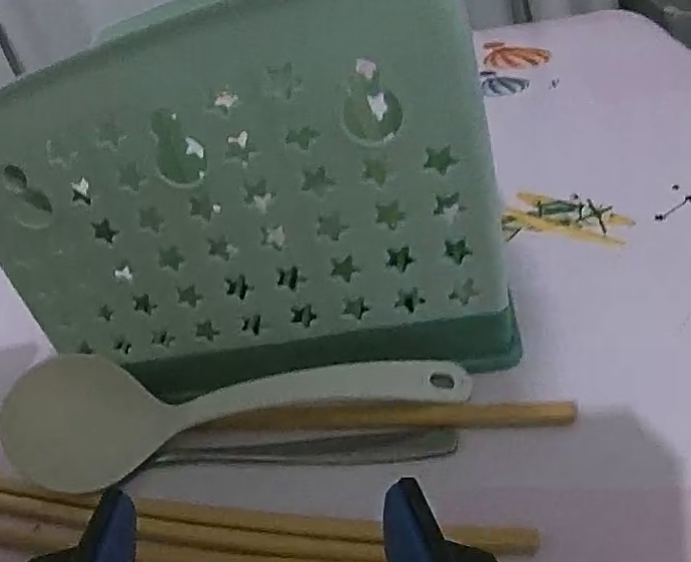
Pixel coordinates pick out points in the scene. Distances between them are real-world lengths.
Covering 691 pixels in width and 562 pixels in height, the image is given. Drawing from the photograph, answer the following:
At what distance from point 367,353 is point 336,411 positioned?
0.075ft

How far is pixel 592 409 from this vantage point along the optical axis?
190mm

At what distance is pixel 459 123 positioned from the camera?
0.544 ft

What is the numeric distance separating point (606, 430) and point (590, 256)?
0.095 meters

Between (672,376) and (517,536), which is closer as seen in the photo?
(517,536)

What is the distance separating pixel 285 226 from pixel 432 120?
0.056m

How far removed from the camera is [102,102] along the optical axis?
16.5cm

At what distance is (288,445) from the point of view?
0.680 feet

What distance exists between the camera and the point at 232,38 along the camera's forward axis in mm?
153

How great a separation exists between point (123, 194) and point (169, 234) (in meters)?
0.020

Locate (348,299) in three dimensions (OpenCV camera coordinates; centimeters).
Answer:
(0.1, 0.6, 20.5)

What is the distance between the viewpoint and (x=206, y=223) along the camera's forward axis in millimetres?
190

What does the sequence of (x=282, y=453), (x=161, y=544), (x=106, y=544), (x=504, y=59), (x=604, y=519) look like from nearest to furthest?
(x=106, y=544)
(x=604, y=519)
(x=161, y=544)
(x=282, y=453)
(x=504, y=59)

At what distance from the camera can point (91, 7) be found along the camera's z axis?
3.581 feet

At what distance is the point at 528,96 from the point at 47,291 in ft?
1.130

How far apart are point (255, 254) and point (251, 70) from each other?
0.061 m

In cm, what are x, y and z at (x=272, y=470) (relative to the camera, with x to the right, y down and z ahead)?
(-2.4, 6.4, 20.0)

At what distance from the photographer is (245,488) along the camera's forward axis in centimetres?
19.6

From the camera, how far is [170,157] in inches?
6.92

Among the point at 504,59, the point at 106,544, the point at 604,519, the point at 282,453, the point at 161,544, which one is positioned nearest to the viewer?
the point at 106,544

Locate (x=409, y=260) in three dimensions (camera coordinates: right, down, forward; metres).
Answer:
(0.020, -0.007, 0.197)

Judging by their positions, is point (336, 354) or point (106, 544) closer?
point (106, 544)

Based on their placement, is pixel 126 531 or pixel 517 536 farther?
pixel 517 536
